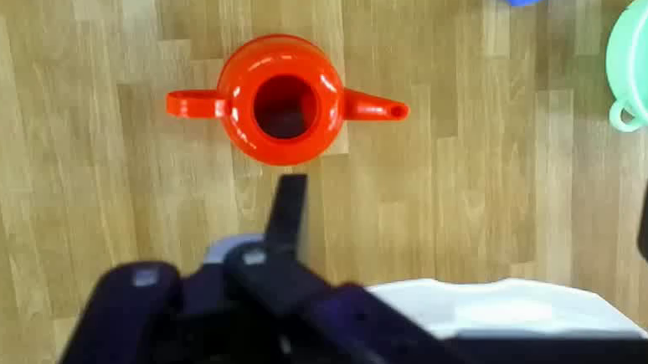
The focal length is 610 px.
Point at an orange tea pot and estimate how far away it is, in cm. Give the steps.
Pixel: (280, 99)
Edge pixels: (258, 160), (317, 48)
Size in pixels = sqrt((317 - 258)^2 + (160 - 48)^2) = 127 px
Physical size ≈ 10.3 cm
Distance from the camera = focal length * physical size / size in pixels = 610 * 10.3 / 127 = 49.5 cm
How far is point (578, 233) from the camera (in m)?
0.650
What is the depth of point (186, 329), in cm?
10.9
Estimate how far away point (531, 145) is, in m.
0.620
